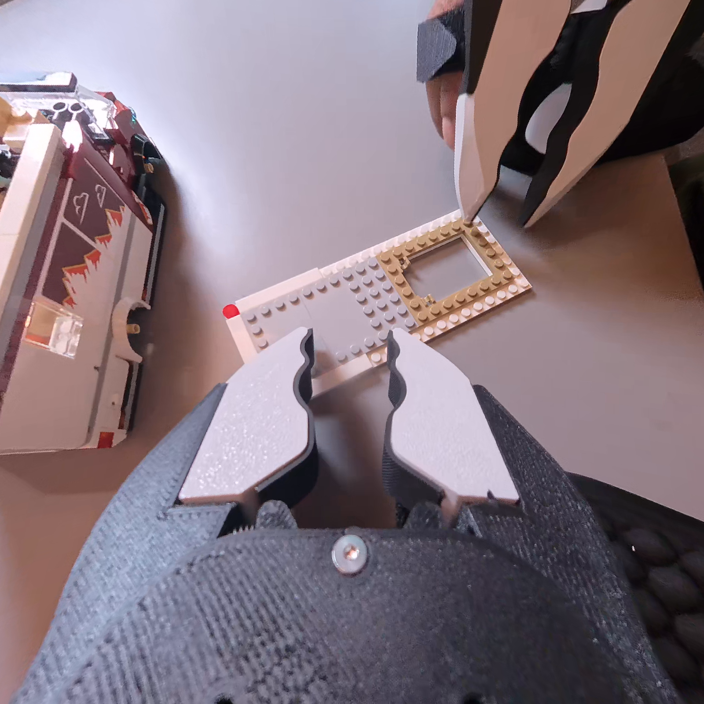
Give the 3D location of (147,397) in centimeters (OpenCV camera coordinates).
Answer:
(-10.1, 2.2, 14.5)

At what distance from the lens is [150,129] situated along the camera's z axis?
0.20m

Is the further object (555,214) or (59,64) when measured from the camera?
(59,64)

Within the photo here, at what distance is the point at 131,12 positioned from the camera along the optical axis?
23.4 centimetres

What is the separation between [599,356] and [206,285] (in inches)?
8.65

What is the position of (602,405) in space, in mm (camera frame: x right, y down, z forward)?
(130, 28, 153)

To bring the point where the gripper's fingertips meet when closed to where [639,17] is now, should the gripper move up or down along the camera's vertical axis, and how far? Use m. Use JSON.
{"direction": "up", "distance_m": 0.118}

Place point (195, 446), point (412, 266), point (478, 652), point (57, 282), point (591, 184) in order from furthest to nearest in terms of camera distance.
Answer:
point (591, 184) > point (412, 266) > point (57, 282) > point (195, 446) > point (478, 652)

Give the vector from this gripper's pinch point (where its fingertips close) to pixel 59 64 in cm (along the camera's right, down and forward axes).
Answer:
(-21.1, -19.8, 6.9)

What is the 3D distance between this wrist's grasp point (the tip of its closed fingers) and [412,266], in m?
0.06

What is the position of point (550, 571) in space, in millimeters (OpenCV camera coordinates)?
(34, 38, 51)

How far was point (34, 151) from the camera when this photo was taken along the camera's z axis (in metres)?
0.10

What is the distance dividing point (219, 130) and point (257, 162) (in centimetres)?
3.9

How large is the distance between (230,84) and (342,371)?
22.9 cm

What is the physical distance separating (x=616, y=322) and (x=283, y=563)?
8.15 inches

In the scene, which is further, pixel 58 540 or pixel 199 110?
pixel 199 110

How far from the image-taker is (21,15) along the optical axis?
22.8 cm

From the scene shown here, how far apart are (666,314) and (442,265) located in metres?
0.13

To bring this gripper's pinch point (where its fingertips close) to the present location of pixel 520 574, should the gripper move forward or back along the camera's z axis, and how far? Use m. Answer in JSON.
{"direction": "back", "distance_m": 0.097}

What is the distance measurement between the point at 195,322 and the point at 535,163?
0.23 m

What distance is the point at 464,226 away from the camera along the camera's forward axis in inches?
7.05

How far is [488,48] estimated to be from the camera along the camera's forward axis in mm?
117

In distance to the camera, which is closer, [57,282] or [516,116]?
[57,282]

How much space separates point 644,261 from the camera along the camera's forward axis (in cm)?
18.1

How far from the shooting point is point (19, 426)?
0.09 m

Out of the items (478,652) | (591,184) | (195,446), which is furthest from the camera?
(591,184)

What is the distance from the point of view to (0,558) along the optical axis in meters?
0.12
